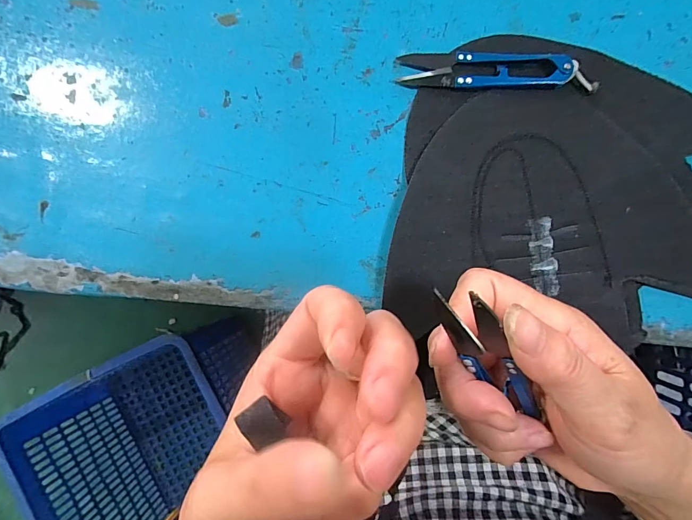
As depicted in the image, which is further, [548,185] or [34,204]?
[34,204]

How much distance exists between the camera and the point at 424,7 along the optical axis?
0.250 m

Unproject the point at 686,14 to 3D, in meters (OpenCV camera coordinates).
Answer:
(0.220, -0.158, 0.241)

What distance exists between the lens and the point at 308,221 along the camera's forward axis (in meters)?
0.255

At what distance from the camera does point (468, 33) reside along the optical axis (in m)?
0.248

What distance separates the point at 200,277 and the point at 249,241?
4.1 cm

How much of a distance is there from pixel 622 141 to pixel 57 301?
4.160ft

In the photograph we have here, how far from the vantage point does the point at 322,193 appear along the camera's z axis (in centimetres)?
25.5

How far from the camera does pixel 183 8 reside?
0.856 ft

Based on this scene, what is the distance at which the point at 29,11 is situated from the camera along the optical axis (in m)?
0.266

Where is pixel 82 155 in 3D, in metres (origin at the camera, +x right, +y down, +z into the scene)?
(-0.177, -0.070, 0.264)

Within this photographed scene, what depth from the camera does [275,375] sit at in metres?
0.150

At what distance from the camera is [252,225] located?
25.9 centimetres

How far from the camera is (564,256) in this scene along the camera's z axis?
0.236 metres

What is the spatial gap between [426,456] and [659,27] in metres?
0.322

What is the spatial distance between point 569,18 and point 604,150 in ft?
0.301

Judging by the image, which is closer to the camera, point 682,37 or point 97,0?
point 682,37

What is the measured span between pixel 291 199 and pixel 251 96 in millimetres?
73

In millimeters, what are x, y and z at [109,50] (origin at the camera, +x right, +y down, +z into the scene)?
(-159, -142, 264)

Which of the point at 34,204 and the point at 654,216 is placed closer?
the point at 654,216

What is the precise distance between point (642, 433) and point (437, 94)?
206mm
